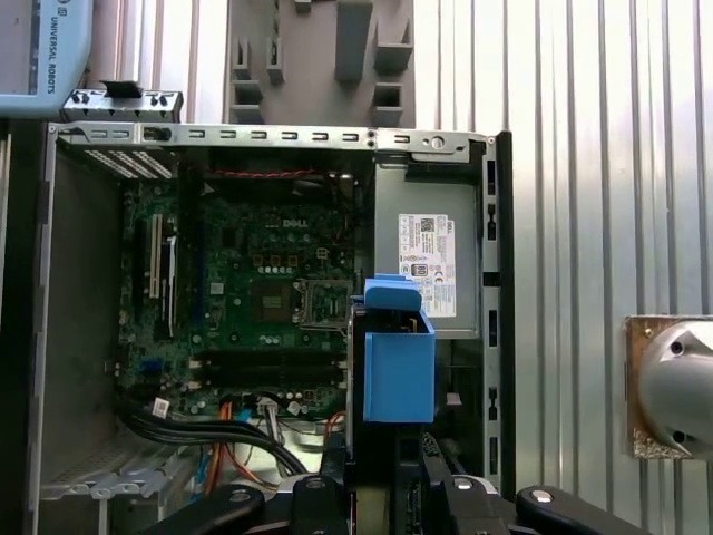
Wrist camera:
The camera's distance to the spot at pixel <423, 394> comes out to 124 millimeters.
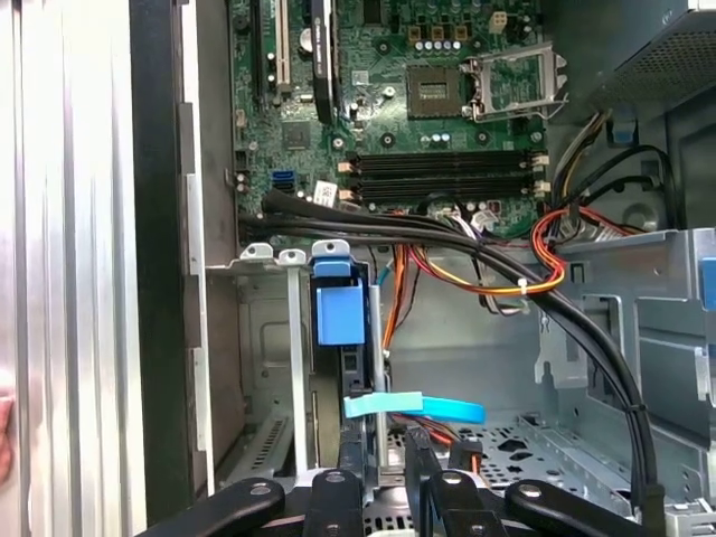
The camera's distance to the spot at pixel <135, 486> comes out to 358 millimeters.
